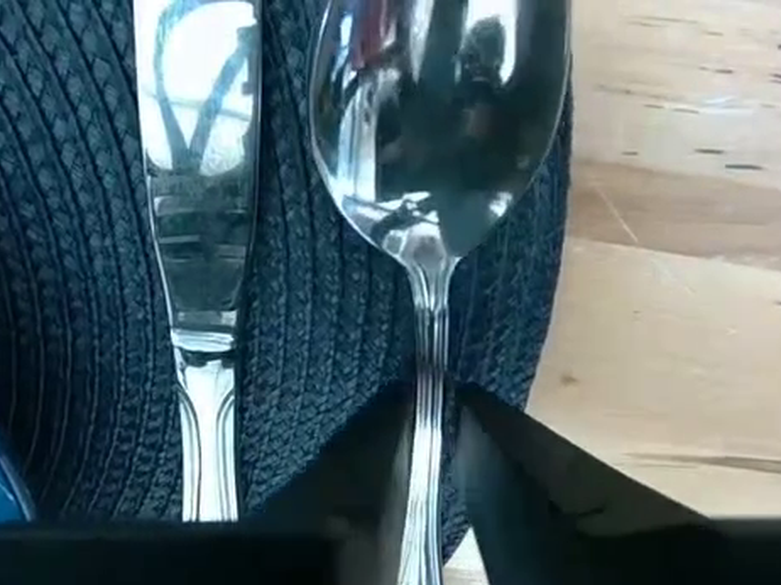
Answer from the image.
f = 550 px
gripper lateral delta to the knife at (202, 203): 4 cm to the left.
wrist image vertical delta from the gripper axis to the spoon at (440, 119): 5 cm up.
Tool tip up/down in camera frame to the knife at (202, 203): Up.
